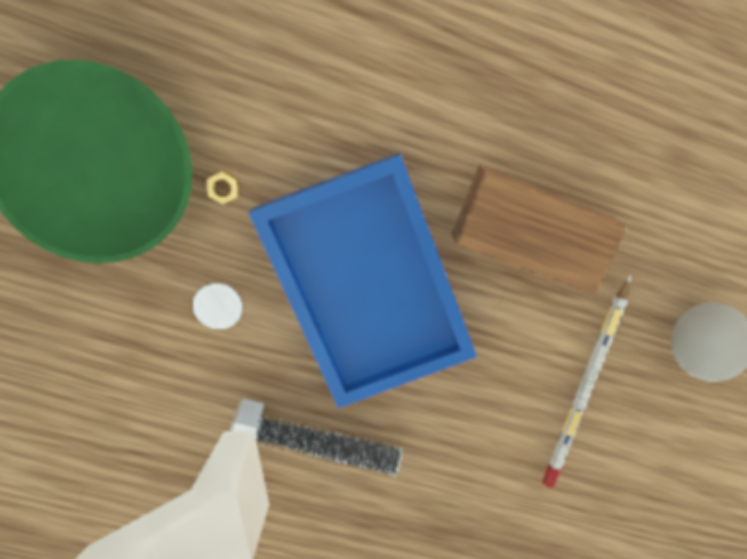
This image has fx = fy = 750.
**Question:** Would the gripper still be short of the coin after advancing 39 cm in the direction it points? Return JSON.
**Answer:** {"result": false}

**Question:** Distance from the jaw tips to the ball along the approach axis in cm? Roughly is fine. Return JSON.
**Answer:** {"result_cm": 18}

**Question:** How much space is there between your fingertips and the bowl near (85, 161) in cm? Roughly is fine. Return JSON.
**Answer:** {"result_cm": 27}

**Question:** Distance the end effector must still advance to draw even with the pencil in cm? Roughly is fine. Return JSON.
**Answer:** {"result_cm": 19}

**Question:** hand lined up w/ the block to within 2 cm? Return JSON.
**Answer:** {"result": false}

**Question:** Are my finger tips less than 40 cm off from the nut? Return JSON.
**Answer:** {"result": true}

**Question:** How far is the bolt beyond where the jaws currently end, along the gripper axis in cm? Roughly is fine. Return JSON.
**Answer:** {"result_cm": 17}

**Question:** Sideways distance, fingertips to the ball in cm? Roughly is fine. Return JSON. Positive means left.
**Answer:** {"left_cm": -11}

